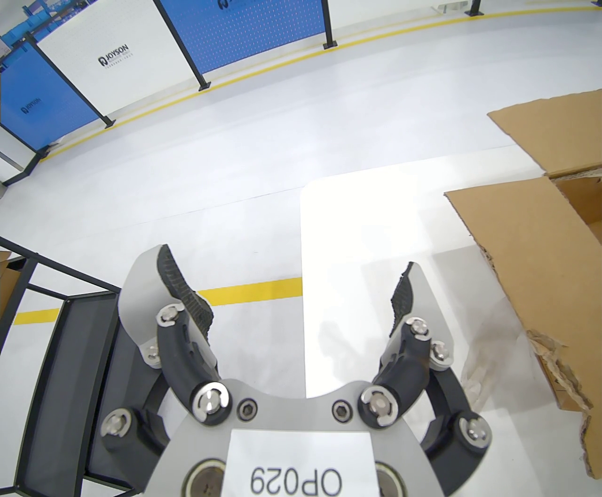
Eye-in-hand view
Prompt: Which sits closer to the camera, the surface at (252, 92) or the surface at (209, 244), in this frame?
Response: The surface at (209, 244).

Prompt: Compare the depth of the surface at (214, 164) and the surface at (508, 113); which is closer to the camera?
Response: The surface at (508, 113).

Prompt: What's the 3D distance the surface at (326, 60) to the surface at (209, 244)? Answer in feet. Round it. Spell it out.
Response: Seven feet.

